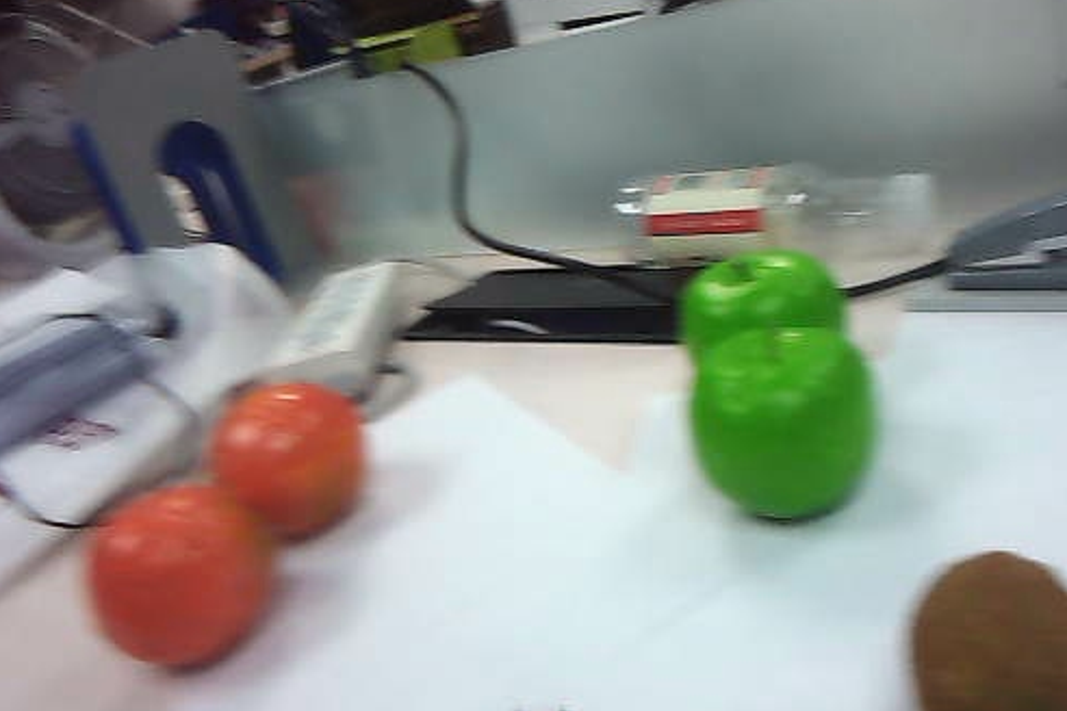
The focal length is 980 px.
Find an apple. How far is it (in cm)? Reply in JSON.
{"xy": [783, 425], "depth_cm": 37.6}
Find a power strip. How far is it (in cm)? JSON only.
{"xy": [341, 332], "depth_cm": 65.4}
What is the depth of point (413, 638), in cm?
41.0
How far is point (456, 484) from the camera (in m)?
0.514
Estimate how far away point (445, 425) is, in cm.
58.1
